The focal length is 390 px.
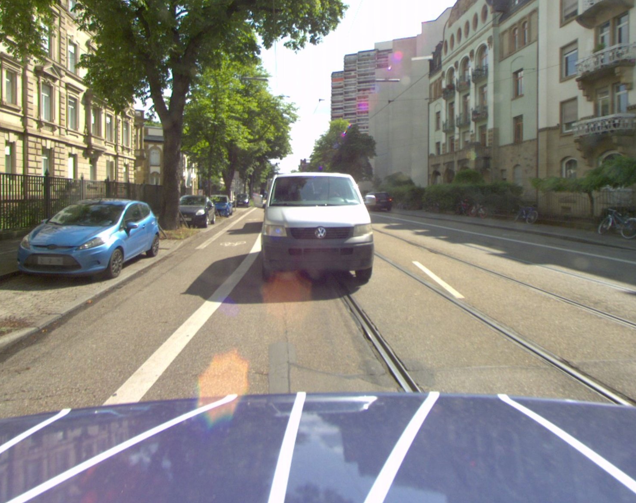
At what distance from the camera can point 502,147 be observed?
31.5 m

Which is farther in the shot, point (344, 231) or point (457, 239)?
point (457, 239)

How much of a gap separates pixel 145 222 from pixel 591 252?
40.0ft

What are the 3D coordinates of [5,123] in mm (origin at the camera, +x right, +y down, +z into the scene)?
(-15986, -6490, 18661)

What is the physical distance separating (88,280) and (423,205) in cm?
3182

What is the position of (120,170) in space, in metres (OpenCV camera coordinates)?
(-17.28, -7.09, 32.86)

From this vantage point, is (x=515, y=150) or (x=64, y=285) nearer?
(x=64, y=285)

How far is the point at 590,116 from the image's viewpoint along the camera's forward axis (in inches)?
870

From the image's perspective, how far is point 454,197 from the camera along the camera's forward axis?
27077 millimetres

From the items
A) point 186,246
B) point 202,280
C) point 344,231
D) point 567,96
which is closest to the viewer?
point 344,231

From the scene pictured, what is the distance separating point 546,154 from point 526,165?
100 inches

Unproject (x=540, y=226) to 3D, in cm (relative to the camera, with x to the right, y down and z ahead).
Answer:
(1008, -123, 1831)

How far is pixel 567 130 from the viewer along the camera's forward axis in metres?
24.9

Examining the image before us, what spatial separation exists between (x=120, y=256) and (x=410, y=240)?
365 inches

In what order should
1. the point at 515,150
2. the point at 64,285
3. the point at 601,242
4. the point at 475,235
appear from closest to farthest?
the point at 64,285
the point at 601,242
the point at 475,235
the point at 515,150

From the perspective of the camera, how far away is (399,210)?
35853 mm

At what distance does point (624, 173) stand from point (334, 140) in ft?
198

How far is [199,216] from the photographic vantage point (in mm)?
16868

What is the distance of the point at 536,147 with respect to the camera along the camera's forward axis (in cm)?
2744

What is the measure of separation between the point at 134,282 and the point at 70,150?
2257cm

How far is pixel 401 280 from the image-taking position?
756cm

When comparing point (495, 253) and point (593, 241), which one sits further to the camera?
point (593, 241)

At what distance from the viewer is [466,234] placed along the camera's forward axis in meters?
16.2
